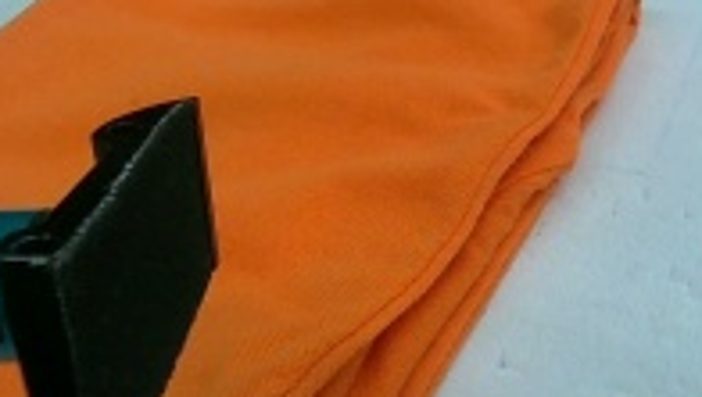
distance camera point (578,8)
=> 23.5cm
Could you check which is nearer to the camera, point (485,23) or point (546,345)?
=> point (546,345)
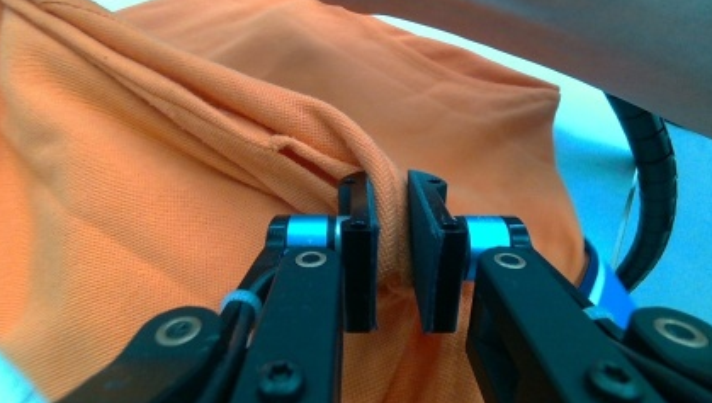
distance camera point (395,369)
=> 10.5cm
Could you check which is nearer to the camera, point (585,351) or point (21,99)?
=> point (585,351)
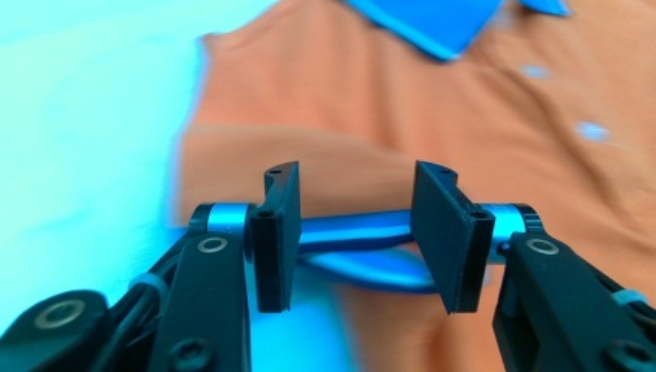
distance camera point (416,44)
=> 20.7cm
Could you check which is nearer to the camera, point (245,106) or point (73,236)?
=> point (73,236)
